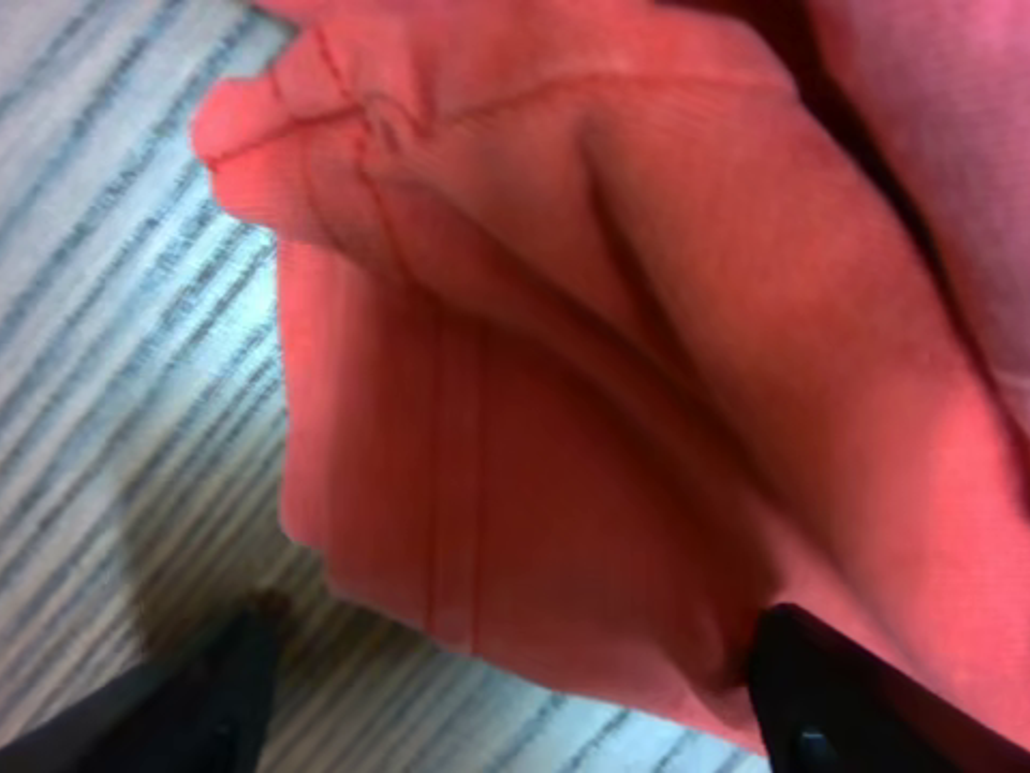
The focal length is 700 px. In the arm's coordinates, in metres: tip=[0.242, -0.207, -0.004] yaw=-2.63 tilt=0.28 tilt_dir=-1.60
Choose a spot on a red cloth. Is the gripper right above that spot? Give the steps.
Red cloth: at (649, 411)
Going straight down, the gripper lands at: (509, 637)
Offset right in the image ≈ 0.018 m
Offset up in the image ≈ 0.031 m
Image right, in the arm's axes = (cos(yaw), sin(yaw)) = (cos(-2.63), sin(-2.63)) = (-0.872, -0.490)
Image up, in the arm's axes = (-sin(yaw), cos(yaw)) = (0.490, -0.872)
Move = offset right × image right + offset up × image up = 0.018 × (-0.872, -0.490) + 0.031 × (0.490, -0.872) = (-0.001, -0.036) m
Goal = tip + move = (0.242, -0.207) + (-0.001, -0.036) = (0.241, -0.243) m
Length of the move = √((-0.001)² + (-0.036)²) = 0.036 m
Lined up (within 0.02 m)? 0.036 ≥ 0.02, so no
